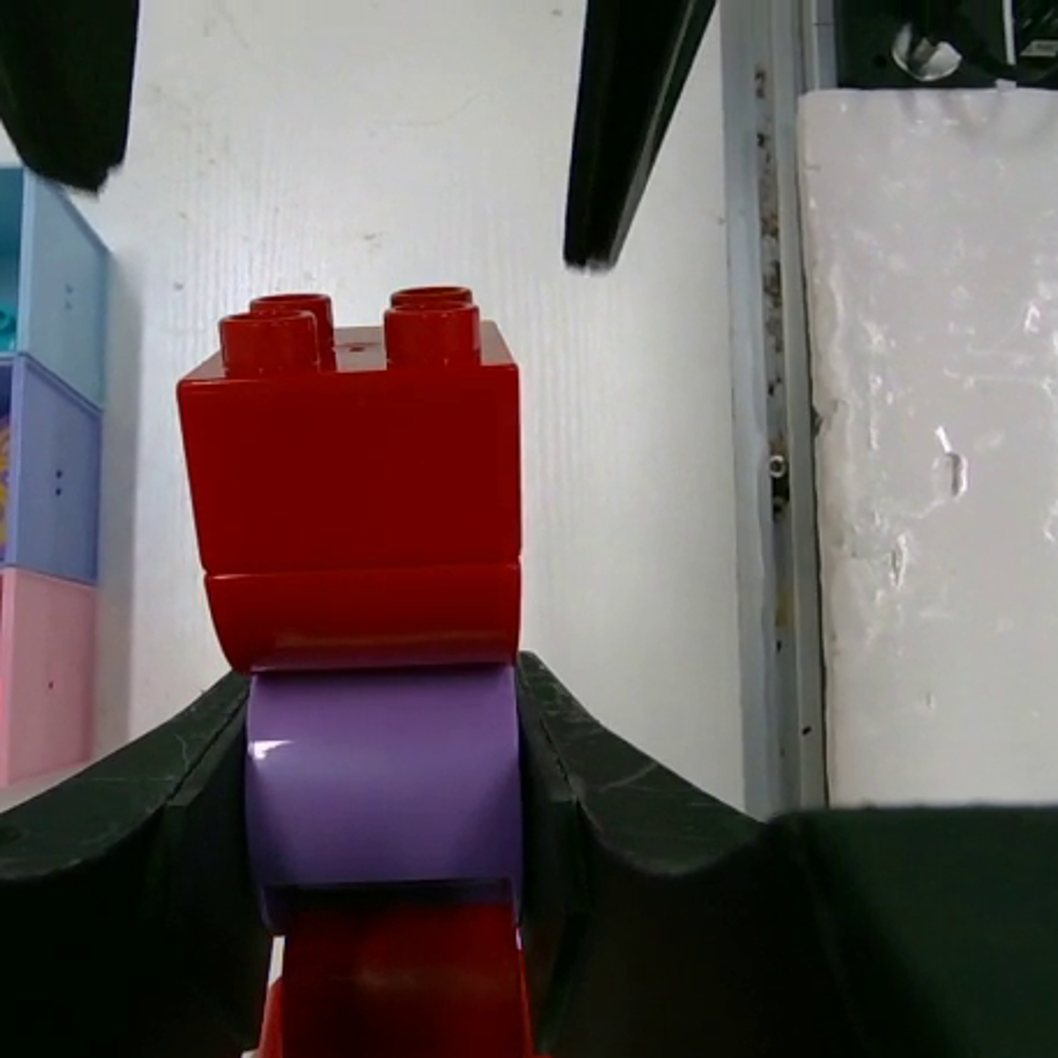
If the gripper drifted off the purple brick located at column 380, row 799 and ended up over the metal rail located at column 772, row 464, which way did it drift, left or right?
Right.
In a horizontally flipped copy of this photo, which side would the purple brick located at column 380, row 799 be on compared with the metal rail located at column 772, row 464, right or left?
Right.
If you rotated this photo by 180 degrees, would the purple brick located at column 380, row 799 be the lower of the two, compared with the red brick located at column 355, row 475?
No.
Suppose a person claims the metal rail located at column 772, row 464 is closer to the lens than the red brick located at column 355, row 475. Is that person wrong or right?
Wrong.
